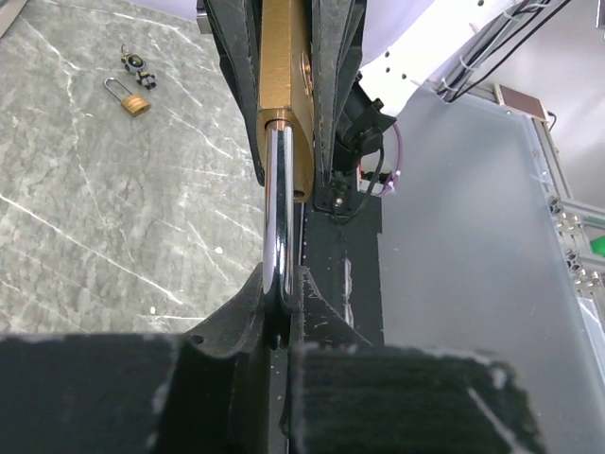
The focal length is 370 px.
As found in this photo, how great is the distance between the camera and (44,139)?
1.533 feet

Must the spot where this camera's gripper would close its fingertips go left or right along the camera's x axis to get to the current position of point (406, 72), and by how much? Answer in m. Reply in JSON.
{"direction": "right", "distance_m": 0.131}

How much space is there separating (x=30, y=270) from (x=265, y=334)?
0.43m

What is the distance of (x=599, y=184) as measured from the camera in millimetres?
1150

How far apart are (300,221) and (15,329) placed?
34.6cm

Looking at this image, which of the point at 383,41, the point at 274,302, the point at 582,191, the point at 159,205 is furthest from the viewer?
the point at 582,191

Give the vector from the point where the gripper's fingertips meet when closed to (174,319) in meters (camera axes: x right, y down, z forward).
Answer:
(-0.138, 0.084, 0.270)

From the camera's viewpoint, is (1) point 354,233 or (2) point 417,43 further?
(1) point 354,233

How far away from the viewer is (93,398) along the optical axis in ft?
0.10

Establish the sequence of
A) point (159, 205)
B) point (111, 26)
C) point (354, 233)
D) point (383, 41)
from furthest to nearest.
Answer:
1. point (383, 41)
2. point (111, 26)
3. point (354, 233)
4. point (159, 205)

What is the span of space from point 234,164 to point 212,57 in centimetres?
22.1

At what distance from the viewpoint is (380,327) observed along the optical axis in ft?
1.61

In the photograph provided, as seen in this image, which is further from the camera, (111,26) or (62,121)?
(111,26)

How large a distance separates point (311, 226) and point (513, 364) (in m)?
0.35

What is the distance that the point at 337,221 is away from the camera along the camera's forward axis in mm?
545

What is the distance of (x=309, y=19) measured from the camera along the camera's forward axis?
0.13 metres

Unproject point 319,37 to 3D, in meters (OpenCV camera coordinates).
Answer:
(0.006, -0.064, 0.124)

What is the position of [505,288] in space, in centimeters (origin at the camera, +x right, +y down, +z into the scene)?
(32.8, 9.4, 59.1)

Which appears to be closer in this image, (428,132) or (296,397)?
(296,397)

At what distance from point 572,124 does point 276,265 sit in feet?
3.85

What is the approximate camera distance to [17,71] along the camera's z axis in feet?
1.64

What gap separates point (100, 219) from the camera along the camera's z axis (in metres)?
0.44

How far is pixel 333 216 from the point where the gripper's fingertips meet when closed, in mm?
401

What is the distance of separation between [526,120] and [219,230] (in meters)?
0.76

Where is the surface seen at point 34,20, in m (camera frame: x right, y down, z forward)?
(-0.397, -0.311, 0.545)

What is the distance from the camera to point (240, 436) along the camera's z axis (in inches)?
2.39

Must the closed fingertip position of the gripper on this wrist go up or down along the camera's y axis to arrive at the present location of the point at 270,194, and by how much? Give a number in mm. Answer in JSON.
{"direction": "up", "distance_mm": 27}
